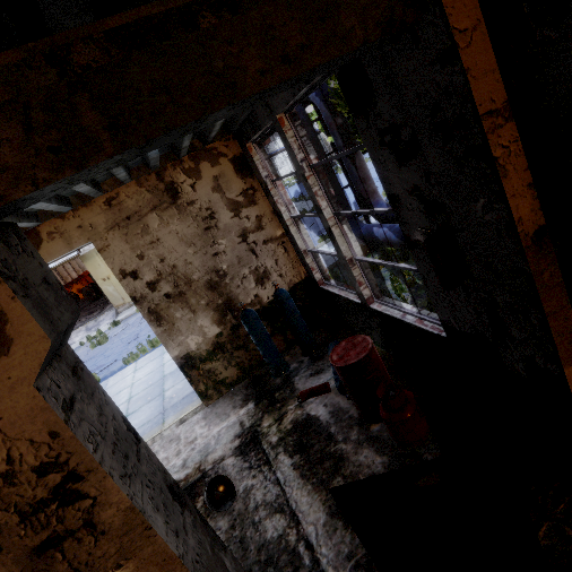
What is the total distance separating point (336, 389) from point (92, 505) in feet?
15.7

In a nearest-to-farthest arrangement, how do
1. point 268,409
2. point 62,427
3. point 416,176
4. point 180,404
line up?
point 62,427
point 416,176
point 268,409
point 180,404

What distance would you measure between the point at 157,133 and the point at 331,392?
17.2 feet

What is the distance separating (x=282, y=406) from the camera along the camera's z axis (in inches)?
253

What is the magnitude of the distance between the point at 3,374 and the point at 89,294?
120ft

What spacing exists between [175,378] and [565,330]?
9397 millimetres

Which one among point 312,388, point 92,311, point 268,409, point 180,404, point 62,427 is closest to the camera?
point 62,427

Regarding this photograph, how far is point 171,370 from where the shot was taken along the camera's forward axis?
427 inches

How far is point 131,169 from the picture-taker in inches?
252

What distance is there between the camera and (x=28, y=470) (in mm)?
1533

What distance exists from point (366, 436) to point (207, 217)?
4.77m

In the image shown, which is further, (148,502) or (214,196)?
(214,196)

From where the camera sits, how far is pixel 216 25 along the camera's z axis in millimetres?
1481

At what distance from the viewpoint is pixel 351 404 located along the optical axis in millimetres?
5574

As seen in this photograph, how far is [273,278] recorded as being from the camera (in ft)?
25.3

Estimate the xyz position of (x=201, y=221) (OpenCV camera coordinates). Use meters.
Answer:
(-1.62, -1.28, 7.07)

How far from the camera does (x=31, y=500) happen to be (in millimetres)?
1554

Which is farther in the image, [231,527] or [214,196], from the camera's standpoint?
[214,196]

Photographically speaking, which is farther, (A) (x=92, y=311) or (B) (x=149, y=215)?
(A) (x=92, y=311)

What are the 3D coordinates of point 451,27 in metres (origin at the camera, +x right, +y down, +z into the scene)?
(0.88, -1.37, 1.77)

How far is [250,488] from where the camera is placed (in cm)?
517

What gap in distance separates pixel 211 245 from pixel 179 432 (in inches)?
145

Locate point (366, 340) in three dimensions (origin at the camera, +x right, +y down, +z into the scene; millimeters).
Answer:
(1107, 735, 4916)
